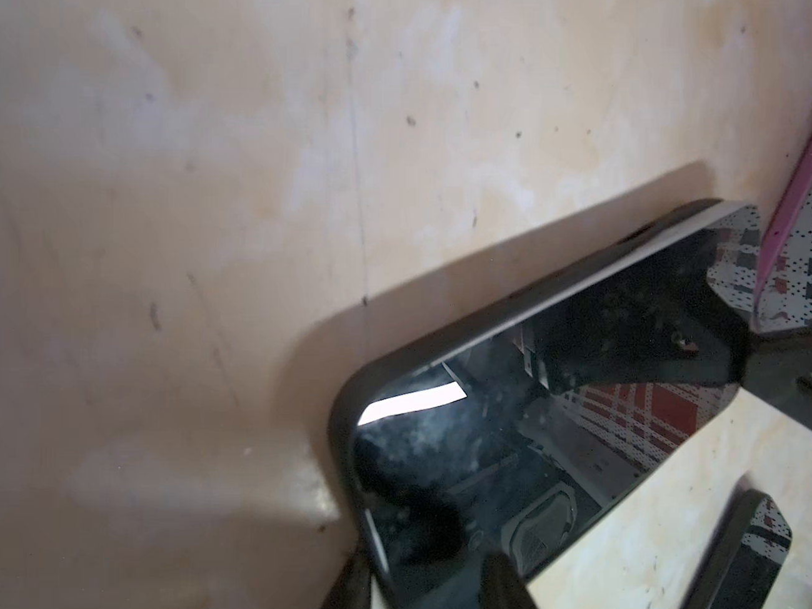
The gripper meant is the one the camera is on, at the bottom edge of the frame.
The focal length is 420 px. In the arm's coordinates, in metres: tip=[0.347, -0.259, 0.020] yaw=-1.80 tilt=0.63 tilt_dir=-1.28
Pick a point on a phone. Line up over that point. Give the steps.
Phone: pixel (496, 432)
Spot straight below the gripper: (424, 583)
Offset right in the picture ≈ 0.017 m
Offset up in the picture ≈ 0.031 m
Picture right, in the arm's axes = (cos(yaw), sin(yaw)) = (cos(-1.80), sin(-1.80)) = (-0.227, -0.974)
Picture up, in the arm's axes = (-sin(yaw), cos(yaw)) = (0.974, -0.227)
Move = offset right × picture right + offset up × picture up = 0.017 × (-0.227, -0.974) + 0.031 × (0.974, -0.227) = (0.026, -0.024) m
Goal = tip + move = (0.347, -0.259) + (0.026, -0.024) = (0.373, -0.283) m
Distance to move = √(0.026² + (-0.024)²) = 0.035 m
Lined up to begin with (within 0.02 m)? 0.035 ≥ 0.02, so no
